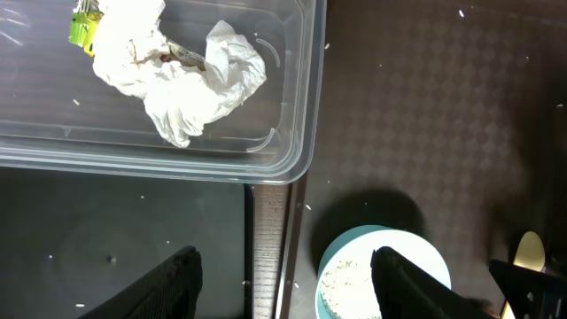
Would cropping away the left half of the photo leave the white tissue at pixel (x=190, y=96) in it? no
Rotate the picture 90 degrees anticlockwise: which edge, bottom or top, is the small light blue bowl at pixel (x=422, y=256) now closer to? top
